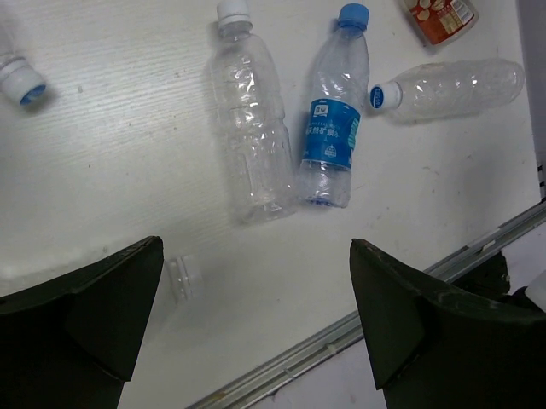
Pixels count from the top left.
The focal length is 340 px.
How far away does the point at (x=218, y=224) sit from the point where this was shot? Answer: 14.4 inches.
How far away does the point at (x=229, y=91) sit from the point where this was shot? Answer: 13.0 inches.
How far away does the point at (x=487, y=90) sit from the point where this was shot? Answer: 16.2 inches.
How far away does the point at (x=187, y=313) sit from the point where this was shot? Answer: 14.3 inches.
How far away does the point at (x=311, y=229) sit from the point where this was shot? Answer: 16.1 inches.
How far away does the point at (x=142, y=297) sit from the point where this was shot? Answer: 5.0 inches.
